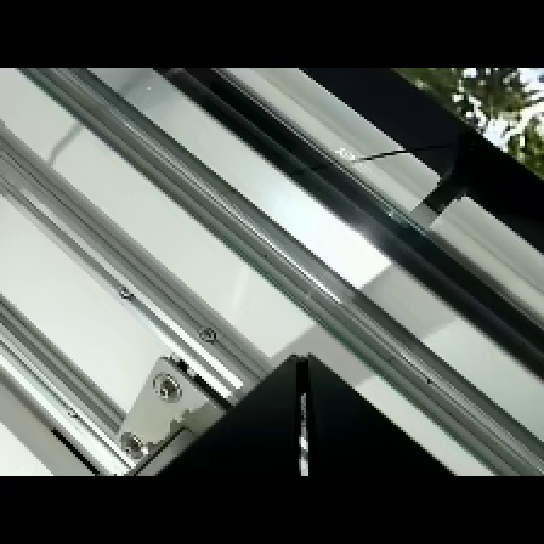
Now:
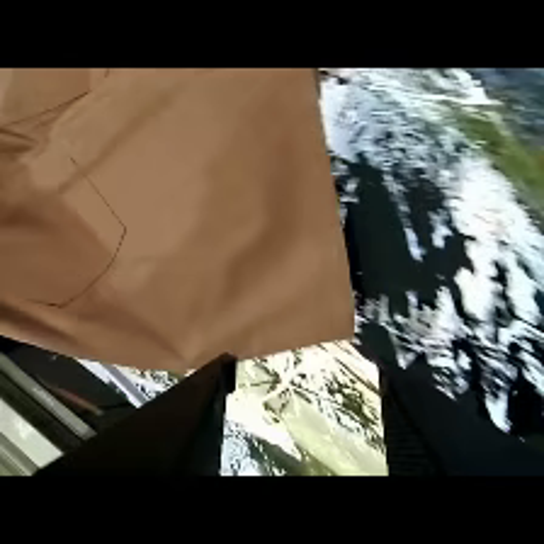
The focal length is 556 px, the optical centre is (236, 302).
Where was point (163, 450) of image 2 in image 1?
on the gripper
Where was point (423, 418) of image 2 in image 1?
on the gripper
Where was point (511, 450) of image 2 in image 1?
on the gripper
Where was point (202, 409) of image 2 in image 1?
on the gripper
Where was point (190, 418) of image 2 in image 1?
on the gripper
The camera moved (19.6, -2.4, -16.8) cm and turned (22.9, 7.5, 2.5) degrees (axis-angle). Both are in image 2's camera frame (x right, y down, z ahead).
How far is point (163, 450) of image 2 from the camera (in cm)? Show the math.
Same point in image 1: it moves with the camera, so can't triangulate
Estimated depth ≈ 10.9 cm
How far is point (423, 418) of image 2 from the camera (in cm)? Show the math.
Same point in image 1: it moves with the camera, so can't triangulate
Estimated depth ≈ 12.3 cm
